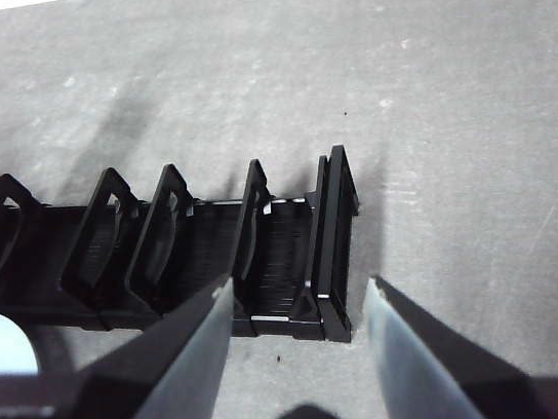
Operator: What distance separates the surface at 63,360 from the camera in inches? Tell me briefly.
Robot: 15.2 inches or so.
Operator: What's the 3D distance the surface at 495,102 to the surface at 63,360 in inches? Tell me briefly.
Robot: About 16.7 inches, straight-line.
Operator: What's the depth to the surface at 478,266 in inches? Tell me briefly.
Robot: I'd estimate 13.0 inches.
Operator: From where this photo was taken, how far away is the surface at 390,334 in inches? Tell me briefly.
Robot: That's 4.2 inches.
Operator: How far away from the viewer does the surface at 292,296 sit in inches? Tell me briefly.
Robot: Maybe 13.5 inches.
